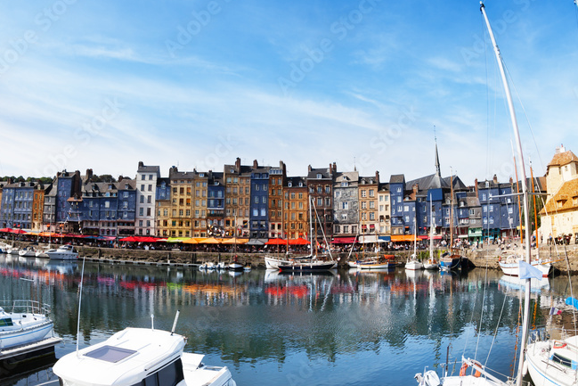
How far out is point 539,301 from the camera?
134 feet

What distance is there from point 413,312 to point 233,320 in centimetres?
1505

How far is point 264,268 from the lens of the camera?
246ft

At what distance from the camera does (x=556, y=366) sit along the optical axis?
55.0 ft

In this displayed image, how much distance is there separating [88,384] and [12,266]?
63346mm

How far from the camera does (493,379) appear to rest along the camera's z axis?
14.8m

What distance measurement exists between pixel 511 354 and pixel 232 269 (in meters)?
50.5

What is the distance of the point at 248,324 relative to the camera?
31500mm

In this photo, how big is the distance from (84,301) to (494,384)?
113 feet

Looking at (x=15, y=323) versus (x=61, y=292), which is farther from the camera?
(x=61, y=292)

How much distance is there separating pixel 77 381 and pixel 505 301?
3986cm

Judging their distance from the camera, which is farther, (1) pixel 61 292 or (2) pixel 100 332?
(1) pixel 61 292

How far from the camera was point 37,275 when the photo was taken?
182 ft

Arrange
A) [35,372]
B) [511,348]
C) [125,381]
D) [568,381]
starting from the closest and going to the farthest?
[125,381] < [568,381] < [35,372] < [511,348]

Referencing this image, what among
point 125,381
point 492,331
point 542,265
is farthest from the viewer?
point 542,265

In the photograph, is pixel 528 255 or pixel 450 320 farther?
pixel 450 320

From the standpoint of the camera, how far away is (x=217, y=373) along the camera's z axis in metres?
16.0

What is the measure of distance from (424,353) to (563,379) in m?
9.59

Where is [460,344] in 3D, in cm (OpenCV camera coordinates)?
(1006, 893, 2681)

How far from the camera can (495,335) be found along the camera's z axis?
26466 millimetres

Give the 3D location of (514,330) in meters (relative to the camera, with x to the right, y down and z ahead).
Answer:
(14.75, 9.04, 30.11)

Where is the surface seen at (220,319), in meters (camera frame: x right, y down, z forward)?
(-5.19, 9.49, 33.13)

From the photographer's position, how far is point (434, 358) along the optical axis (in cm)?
2390
